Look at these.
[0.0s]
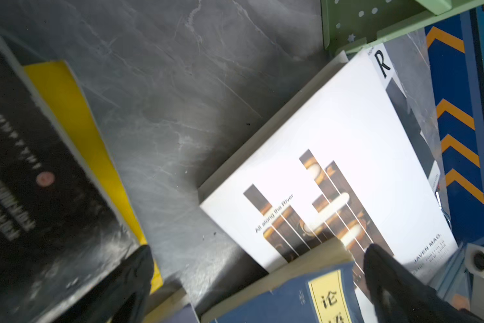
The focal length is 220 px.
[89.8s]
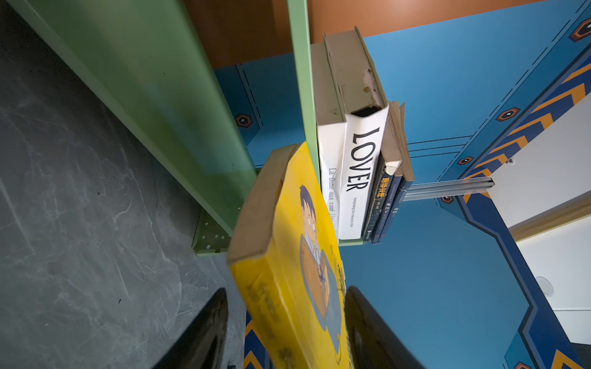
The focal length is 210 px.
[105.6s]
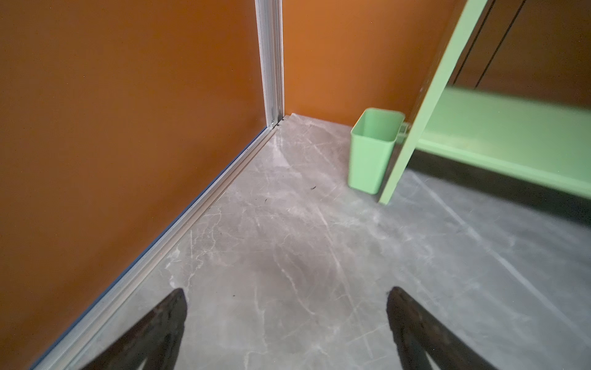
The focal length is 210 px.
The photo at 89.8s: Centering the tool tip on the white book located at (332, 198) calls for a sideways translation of 0.062 m right.
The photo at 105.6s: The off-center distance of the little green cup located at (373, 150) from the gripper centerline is 0.122 m right.
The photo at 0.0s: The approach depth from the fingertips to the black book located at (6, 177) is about 0.019 m.
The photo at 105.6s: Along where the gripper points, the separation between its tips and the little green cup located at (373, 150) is 0.214 m.
